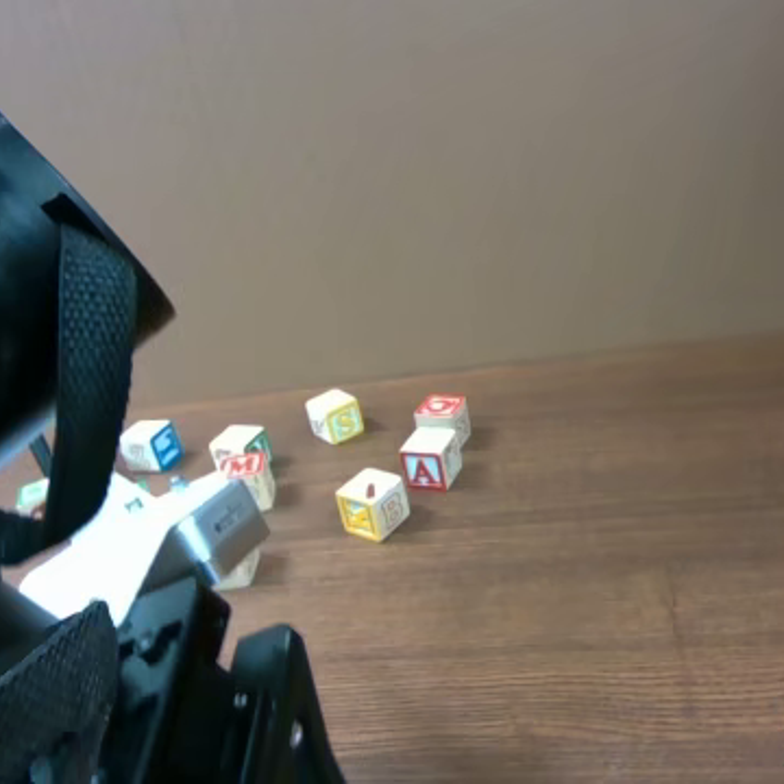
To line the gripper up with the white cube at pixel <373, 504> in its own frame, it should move 5 cm to the left and 16 cm down.
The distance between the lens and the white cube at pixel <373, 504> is 41 cm.
